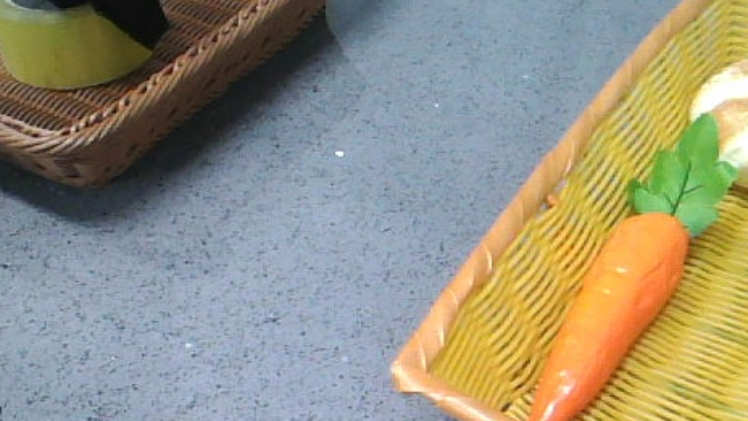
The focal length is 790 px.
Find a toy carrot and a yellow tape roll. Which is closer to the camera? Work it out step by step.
Toy carrot: at (634, 273), depth ≈ 37.2 cm
Yellow tape roll: at (50, 47), depth ≈ 51.8 cm
Comparison: 37.2 < 51.8
Answer: toy carrot
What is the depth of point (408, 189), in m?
0.484
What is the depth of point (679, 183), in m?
0.412
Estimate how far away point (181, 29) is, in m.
0.597
